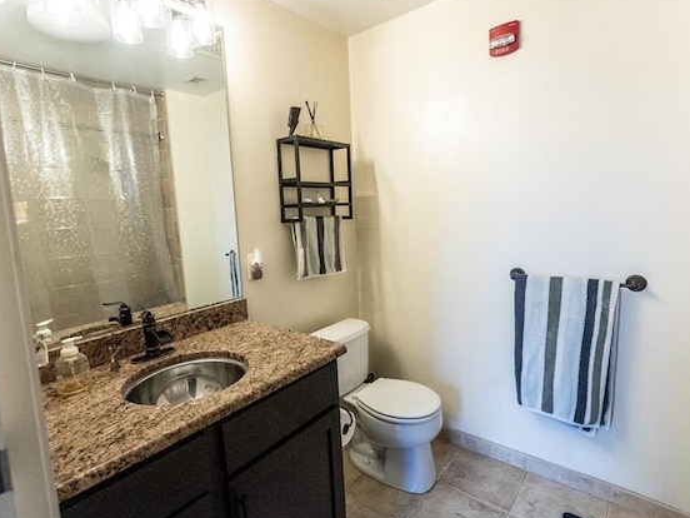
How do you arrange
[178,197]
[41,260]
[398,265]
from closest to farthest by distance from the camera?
[41,260] < [178,197] < [398,265]

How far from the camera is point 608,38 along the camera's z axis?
1466mm

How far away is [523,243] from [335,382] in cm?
107

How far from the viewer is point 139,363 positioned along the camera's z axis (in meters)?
1.19

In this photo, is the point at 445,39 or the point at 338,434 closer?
the point at 338,434

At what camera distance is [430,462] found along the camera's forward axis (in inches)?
70.1

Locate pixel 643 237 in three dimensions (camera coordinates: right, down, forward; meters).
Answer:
(1.13, -0.08, 1.47)

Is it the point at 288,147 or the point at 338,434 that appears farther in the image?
the point at 288,147

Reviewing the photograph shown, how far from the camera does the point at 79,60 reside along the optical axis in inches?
46.9

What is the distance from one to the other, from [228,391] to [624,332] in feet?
5.05

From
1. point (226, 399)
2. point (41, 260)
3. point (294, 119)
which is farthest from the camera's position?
point (294, 119)

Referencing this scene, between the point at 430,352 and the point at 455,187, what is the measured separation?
2.94 ft

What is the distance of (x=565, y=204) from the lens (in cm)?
162

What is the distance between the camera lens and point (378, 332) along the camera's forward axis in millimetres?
2300

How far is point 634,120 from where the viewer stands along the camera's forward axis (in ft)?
4.76

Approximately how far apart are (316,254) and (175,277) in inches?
26.6

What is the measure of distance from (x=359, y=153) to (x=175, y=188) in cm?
111

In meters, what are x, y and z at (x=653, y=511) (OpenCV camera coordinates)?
(1.24, 1.02, 1.58)

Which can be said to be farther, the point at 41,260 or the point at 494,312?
the point at 494,312

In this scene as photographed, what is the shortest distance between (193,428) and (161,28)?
1.39 m

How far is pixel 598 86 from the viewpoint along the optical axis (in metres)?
1.50

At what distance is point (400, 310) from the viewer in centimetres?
217

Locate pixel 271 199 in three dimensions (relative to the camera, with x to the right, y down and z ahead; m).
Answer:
(-0.35, -0.28, 1.77)
